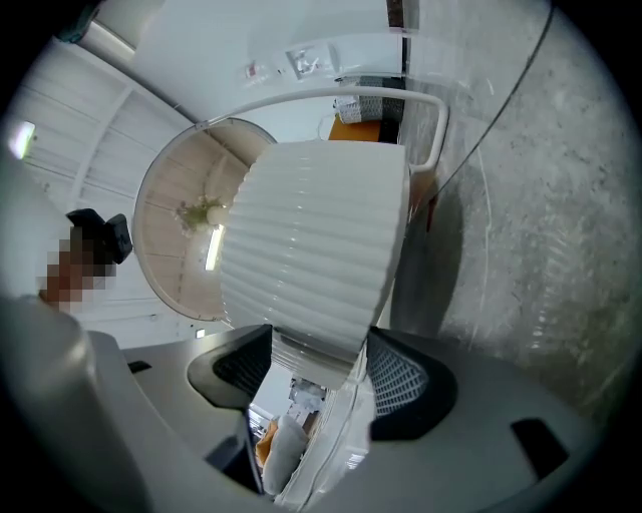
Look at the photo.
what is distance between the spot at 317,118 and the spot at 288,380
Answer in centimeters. 568.3 cm.
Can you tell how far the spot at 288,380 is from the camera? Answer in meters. 3.584 m.
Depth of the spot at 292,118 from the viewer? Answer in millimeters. 1444 mm.
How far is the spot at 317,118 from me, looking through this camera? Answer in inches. 54.6 in.
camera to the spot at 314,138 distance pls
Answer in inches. 68.9 in.
